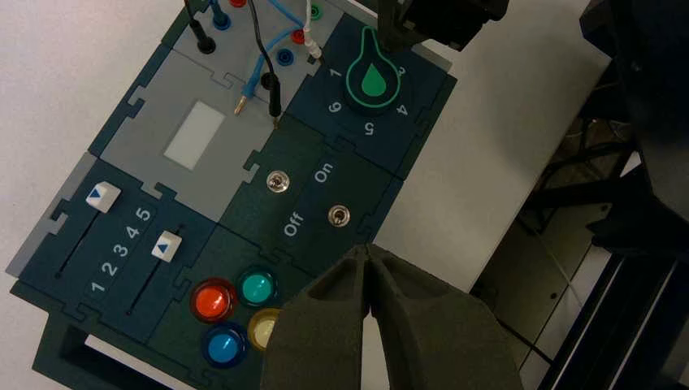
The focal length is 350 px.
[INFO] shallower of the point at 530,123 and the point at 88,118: The point at 88,118.
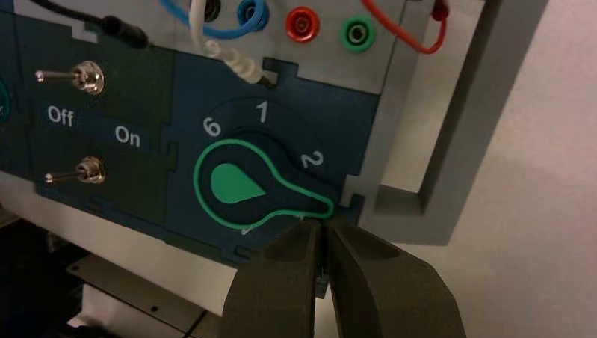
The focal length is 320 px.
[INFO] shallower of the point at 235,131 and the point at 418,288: The point at 418,288.
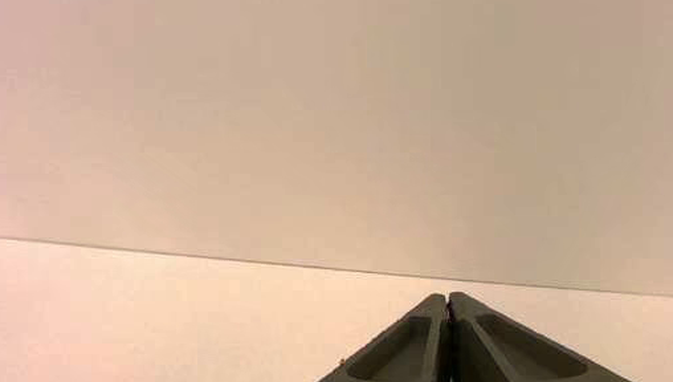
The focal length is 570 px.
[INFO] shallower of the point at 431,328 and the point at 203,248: The point at 431,328.
